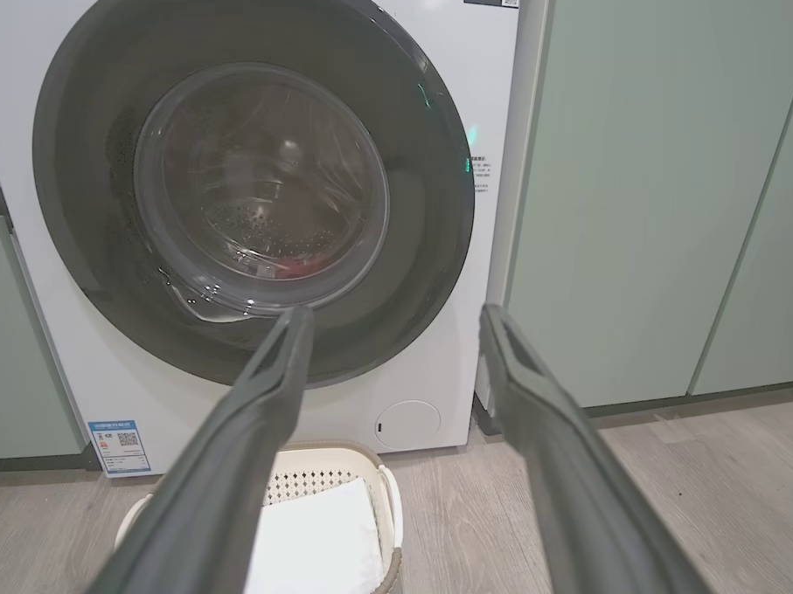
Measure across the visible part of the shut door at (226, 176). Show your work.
True size ≈ 49.7 cm
Edges: (34, 176), (473, 176)
Apparent size = 473 - 34 = 439 px
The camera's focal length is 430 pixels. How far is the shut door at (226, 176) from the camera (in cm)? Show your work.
Depth = focal length * true size / apparent size = 430 * 49.7 / 439 = 48.7 cm
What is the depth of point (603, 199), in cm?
62.4
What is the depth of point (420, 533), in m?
0.65
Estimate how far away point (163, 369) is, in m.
0.61
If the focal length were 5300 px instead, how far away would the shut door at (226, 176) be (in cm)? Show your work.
Depth = focal length * true size / apparent size = 5300 * 49.7 / 439 = 600.0 cm
